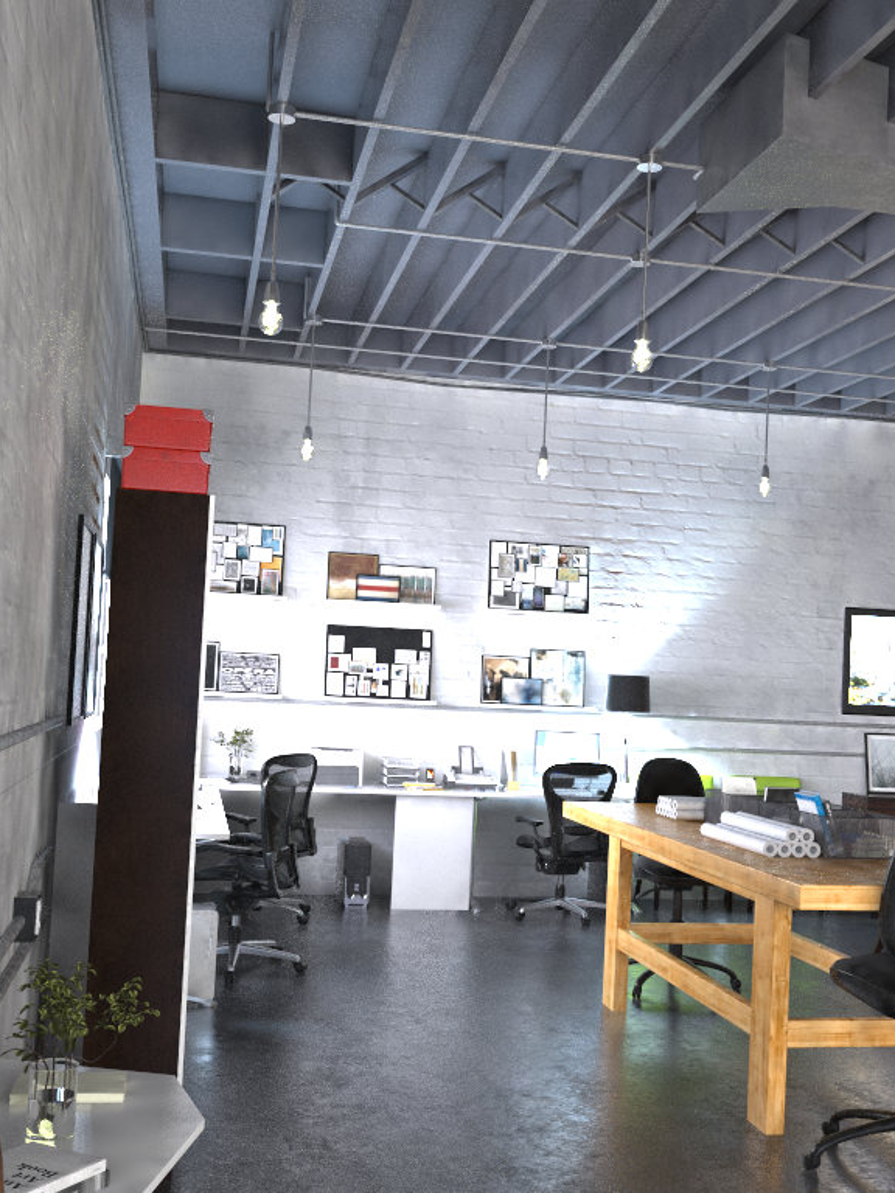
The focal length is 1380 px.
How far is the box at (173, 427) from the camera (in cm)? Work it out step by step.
Opposite edges: (124, 423), (212, 429)
True size ≈ 27.1 cm
Apparent size = √((212 - 124)² + (429 - 423)²) = 88 px
Distance = focal length · true size / apparent size = 1380 · 27.1 / 88 = 425.0 cm
